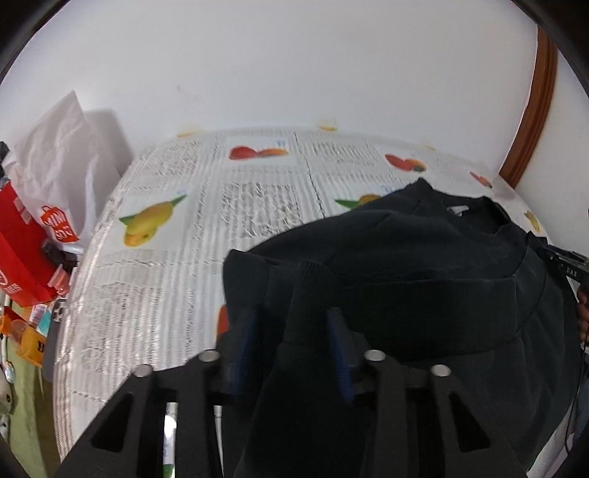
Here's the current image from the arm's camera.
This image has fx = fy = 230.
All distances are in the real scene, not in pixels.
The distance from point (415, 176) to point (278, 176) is 20.9 cm.
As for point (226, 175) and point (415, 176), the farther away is point (415, 176).
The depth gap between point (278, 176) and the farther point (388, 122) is 10.5 cm.
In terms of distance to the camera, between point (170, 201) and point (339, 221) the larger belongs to point (170, 201).
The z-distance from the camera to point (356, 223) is 17.0 cm.
